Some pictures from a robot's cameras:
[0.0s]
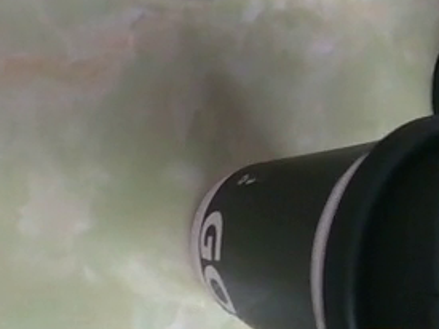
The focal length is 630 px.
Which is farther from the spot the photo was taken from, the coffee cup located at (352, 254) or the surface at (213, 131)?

the surface at (213, 131)

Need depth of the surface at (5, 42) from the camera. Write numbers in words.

nine inches

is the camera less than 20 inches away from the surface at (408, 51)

yes

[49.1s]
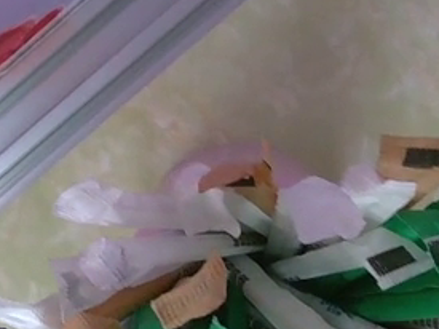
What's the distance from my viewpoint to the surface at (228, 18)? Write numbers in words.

thirteen inches

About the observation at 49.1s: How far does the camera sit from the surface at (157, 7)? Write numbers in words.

fourteen inches

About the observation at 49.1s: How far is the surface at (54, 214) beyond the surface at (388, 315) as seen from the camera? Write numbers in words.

six inches

